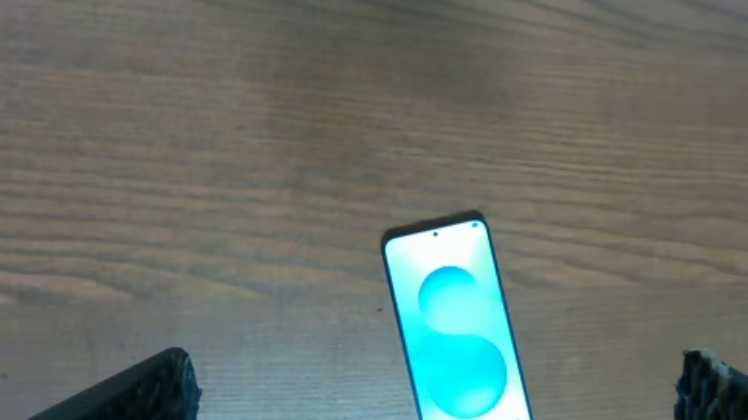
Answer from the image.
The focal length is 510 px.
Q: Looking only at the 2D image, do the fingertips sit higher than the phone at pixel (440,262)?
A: no
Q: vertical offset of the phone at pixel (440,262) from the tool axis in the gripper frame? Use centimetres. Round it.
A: 11 down
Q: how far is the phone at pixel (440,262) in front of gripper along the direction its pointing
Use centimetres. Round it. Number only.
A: 22
